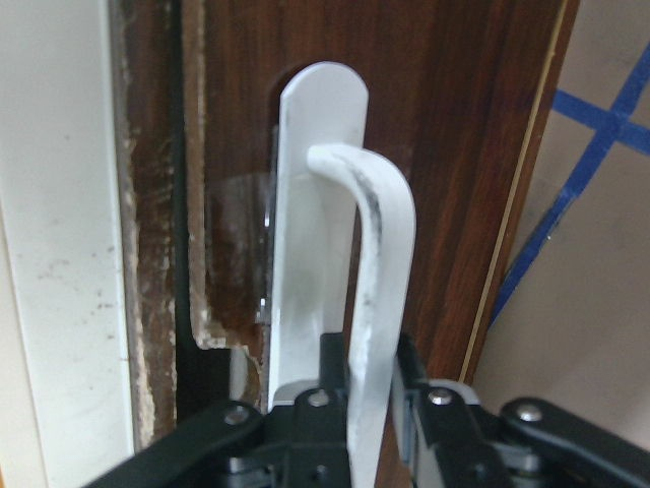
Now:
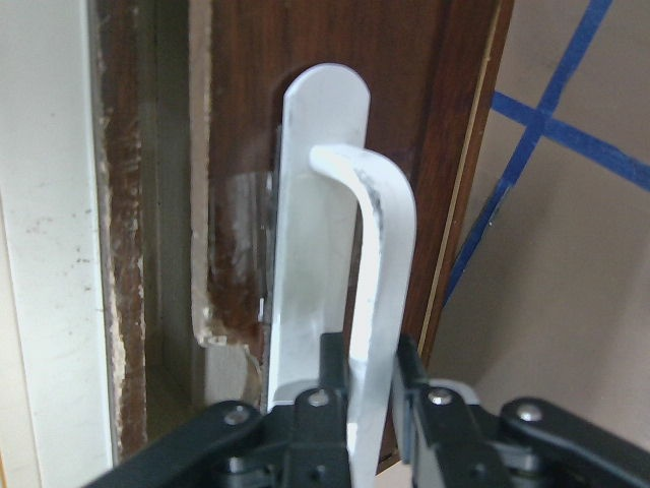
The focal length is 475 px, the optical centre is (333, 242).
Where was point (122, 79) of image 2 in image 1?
[151, 93]
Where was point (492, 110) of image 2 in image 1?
[553, 111]
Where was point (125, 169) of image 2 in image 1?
[155, 199]
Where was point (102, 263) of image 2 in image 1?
[127, 308]
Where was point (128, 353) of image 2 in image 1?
[158, 407]
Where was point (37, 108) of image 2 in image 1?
[47, 130]
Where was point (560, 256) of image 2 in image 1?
[633, 277]
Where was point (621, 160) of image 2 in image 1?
out of view
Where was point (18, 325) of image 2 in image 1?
[31, 384]
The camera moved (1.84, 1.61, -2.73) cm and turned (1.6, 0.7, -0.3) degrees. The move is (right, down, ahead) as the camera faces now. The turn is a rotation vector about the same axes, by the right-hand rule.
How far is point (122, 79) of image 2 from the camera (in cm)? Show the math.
In image 1: (151, 93)
Lens distortion: small
Without the rotation = (151, 93) rotated by (-1.6, -0.7, 0.3) degrees = (147, 106)
Disparity in y = 106 - 79 = 27 px
Pixels from centre = 106 - 242 = -136 px
Depth = (focal length × move down - pixels from centre × move ahead) / disparity = (475 × 1.61 - (-136) × (-2.73)) / 27 = (764.75 - 371.28) / 27 = 393.47 / 27 = 14.6 cm
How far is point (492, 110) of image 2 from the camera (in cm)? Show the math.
In image 1: (553, 111)
Lens distortion: small
Without the rotation = (553, 111) rotated by (-1.6, -0.7, 0.3) degrees = (545, 127)
Disparity in x = 545 - 492 = 53 px
Pixels from centre = 545 - 333 = 212 px
Depth = (focal length × move right - pixels from centre × move ahead) / disparity = (475 × 1.84 - 212 × (-2.73)) / 53 = (874 - (-578.76)) / 53 = 1452.76 / 53 = 27.4 cm
